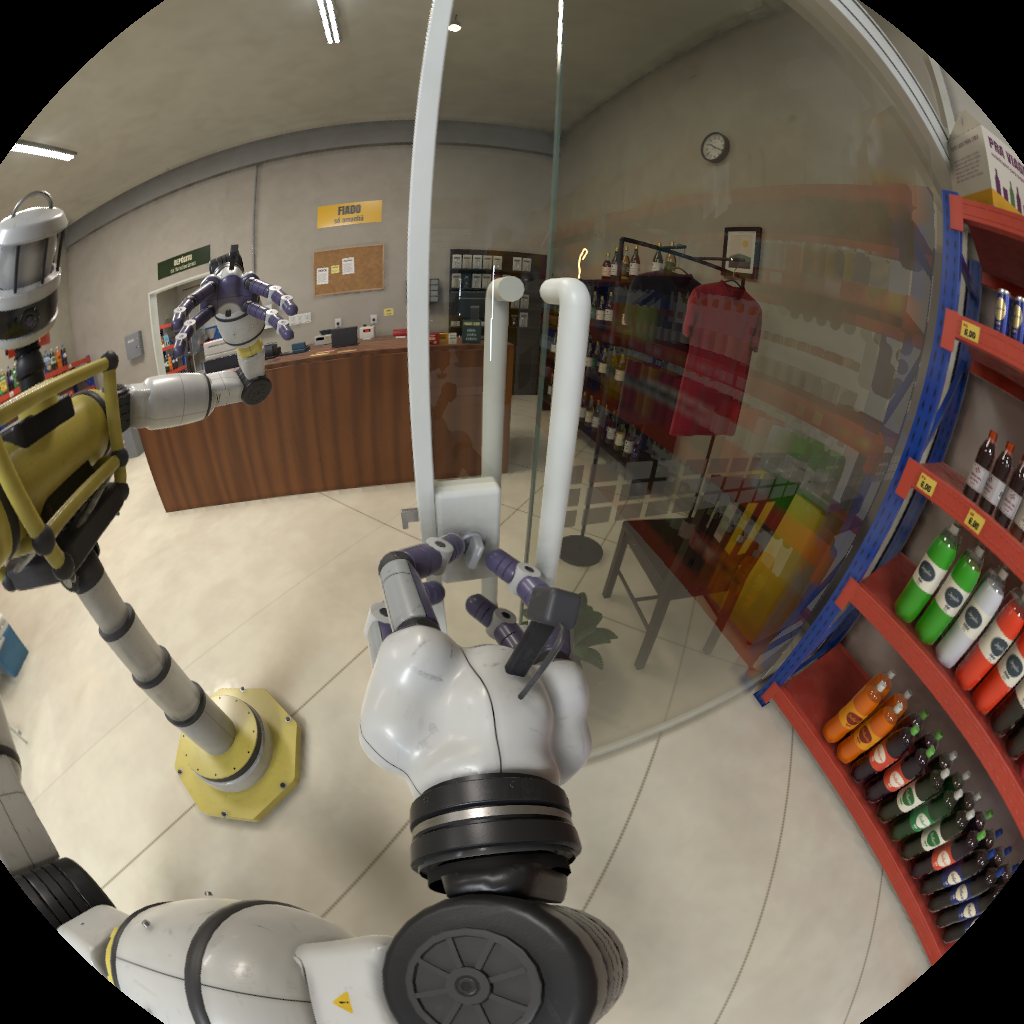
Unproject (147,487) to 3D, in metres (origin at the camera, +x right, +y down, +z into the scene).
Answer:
(-3.753, -0.252, 2.526)

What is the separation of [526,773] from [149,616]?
7.980ft

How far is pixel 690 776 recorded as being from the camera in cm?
100.8

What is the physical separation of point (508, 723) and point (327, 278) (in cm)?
499.2

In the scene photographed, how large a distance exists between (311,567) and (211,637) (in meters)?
0.706

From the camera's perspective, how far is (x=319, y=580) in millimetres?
1794

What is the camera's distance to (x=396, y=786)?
0.975 metres

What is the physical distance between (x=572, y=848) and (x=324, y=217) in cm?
524.4

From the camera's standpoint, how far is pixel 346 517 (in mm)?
2309

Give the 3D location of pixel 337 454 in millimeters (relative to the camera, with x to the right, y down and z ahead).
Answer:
(-1257, -414, 2466)

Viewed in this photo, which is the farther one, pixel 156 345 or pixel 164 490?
pixel 156 345

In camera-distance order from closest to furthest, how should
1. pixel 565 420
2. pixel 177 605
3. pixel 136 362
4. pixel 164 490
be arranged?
1. pixel 565 420
2. pixel 177 605
3. pixel 164 490
4. pixel 136 362

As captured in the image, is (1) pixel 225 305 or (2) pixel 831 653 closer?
(1) pixel 225 305

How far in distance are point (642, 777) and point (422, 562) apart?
127.5 centimetres

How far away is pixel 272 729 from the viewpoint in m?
1.022

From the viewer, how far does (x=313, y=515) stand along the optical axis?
90.78 inches

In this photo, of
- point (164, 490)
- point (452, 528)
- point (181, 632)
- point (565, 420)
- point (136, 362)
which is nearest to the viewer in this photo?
point (565, 420)

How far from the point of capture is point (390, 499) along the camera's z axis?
8.292 feet

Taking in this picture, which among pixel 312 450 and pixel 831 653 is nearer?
pixel 831 653

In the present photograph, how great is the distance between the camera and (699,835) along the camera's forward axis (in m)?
0.804

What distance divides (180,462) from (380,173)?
12.833ft

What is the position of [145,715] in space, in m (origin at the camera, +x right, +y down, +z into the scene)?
(-1.628, 0.904, 0.893)

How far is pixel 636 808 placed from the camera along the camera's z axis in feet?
3.046
